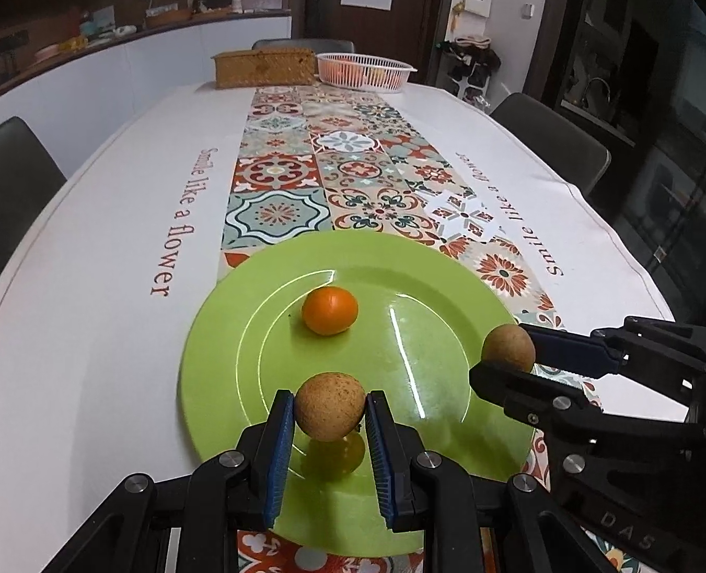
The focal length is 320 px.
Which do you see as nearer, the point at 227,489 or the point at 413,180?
the point at 227,489

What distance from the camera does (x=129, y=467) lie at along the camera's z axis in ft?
0.42

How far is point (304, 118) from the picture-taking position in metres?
0.50

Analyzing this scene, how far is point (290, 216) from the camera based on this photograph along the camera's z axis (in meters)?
0.29

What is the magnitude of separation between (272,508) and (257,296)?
156 mm

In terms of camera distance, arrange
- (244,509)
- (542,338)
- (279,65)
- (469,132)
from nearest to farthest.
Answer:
(244,509) → (542,338) → (469,132) → (279,65)

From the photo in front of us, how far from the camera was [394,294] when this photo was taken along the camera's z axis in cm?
23.2

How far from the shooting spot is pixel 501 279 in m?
0.27

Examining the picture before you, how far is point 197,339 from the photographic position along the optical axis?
6.68 inches

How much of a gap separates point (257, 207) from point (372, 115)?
0.38 meters

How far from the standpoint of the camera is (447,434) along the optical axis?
0.546 feet

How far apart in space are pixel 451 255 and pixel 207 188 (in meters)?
0.26

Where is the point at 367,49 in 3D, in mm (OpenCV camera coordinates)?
(128, -1626, 1752)

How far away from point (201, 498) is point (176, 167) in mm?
410

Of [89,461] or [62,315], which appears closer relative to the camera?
[89,461]

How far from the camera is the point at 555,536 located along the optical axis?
4.5 centimetres

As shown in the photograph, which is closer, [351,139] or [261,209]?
[261,209]

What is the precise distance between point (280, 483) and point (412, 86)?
1045 mm

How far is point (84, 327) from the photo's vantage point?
18.4cm

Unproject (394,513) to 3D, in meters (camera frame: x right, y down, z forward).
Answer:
(0.011, 0.053, 0.062)

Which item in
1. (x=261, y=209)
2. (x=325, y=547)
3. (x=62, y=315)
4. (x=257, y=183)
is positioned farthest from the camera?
(x=257, y=183)

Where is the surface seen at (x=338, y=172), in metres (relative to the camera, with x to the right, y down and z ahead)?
(-0.015, -0.135, 0.362)

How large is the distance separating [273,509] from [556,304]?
11.71 inches
